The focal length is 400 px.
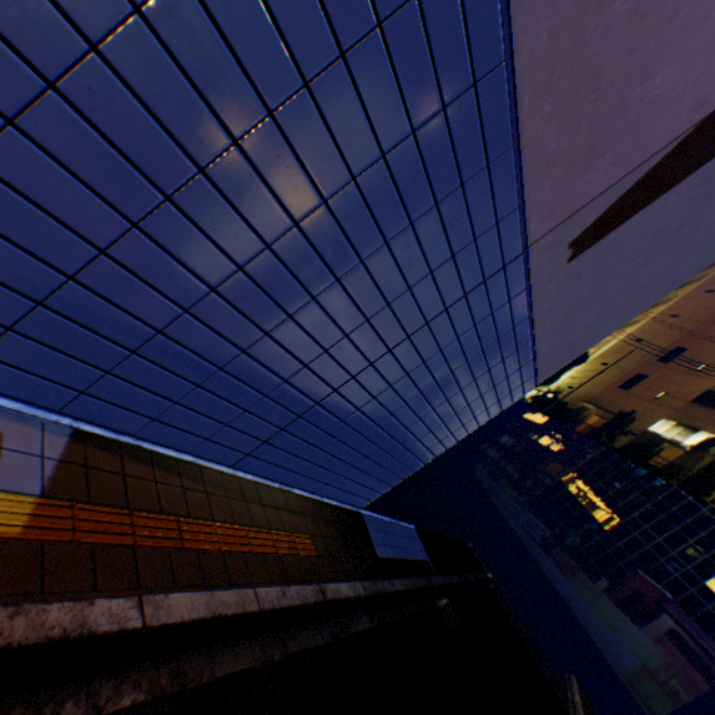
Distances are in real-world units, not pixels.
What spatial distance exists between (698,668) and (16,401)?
107m

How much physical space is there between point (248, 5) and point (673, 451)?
29.6 meters

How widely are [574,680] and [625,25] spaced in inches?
1119

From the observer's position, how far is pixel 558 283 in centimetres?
566

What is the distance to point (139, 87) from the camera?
2.13 m

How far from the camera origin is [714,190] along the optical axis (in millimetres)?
5837

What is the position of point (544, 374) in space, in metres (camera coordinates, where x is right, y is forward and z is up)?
(3.75, 7.98, -0.37)

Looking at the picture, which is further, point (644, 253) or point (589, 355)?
point (589, 355)

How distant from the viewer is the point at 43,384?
307 centimetres

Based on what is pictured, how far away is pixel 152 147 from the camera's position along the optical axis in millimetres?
2343

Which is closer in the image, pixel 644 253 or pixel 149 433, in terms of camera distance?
pixel 149 433

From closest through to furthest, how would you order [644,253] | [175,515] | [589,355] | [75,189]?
[75,189] < [175,515] < [644,253] < [589,355]

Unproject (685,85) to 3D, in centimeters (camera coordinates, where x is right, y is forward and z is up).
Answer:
(328, 404, 271)

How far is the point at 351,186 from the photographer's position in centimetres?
310

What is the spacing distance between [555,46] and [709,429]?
28.3 m

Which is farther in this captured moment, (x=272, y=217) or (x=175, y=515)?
(x=175, y=515)

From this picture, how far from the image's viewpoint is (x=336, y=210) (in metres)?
3.18

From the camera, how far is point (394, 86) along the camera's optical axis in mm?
2731

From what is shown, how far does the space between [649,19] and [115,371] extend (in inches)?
206

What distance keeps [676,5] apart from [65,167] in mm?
4748

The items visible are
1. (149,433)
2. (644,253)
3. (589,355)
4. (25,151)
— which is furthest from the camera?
(589,355)

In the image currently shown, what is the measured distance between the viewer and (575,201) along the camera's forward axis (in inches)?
178

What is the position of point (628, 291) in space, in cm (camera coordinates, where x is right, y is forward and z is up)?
(472, 697, 114)
